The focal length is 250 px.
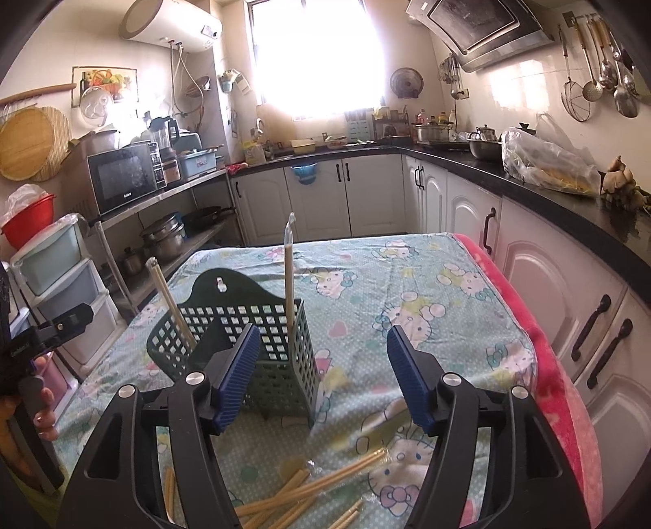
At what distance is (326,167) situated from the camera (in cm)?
161.4

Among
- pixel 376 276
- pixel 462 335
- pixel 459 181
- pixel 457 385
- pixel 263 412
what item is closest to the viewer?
pixel 457 385

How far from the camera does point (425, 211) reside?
120.4 cm

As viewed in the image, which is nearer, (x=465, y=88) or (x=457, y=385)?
(x=457, y=385)

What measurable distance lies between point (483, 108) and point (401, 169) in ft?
2.476

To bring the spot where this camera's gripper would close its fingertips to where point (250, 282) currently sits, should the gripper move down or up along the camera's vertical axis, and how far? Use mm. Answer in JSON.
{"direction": "up", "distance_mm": 22}

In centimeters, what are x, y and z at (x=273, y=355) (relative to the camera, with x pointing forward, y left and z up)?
(29.0, 6.1, -10.8)

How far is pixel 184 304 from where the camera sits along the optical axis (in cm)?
27.2

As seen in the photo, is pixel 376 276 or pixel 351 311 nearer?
pixel 351 311

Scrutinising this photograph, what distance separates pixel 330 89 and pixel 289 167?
3.197 ft

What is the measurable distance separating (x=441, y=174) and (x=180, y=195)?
1.769 m

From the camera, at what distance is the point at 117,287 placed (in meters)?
0.915

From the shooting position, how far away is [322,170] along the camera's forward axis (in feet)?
5.337

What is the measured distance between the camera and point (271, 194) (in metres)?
1.748

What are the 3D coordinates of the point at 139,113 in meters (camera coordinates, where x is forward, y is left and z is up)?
(1.087, 1.236, 1.035)

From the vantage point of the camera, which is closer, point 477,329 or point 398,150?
point 477,329

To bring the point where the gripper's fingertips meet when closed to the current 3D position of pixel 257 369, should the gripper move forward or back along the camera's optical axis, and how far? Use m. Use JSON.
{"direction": "forward", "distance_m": 0.074}

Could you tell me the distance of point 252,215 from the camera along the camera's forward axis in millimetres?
1846

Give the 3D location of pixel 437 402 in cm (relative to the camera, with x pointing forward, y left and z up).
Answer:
(6.6, -3.7, -4.3)

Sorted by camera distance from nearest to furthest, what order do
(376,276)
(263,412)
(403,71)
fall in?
(263,412) → (376,276) → (403,71)

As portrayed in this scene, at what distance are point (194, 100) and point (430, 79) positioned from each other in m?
2.026

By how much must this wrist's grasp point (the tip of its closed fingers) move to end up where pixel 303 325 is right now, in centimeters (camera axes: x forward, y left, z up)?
(11.0, 2.1, -2.0)

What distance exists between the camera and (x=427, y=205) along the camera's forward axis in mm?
1161

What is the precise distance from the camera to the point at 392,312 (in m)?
0.382

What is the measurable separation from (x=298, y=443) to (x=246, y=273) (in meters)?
0.424

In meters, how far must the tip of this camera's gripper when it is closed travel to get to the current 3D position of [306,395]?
0.136

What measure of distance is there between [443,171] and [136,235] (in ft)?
5.418
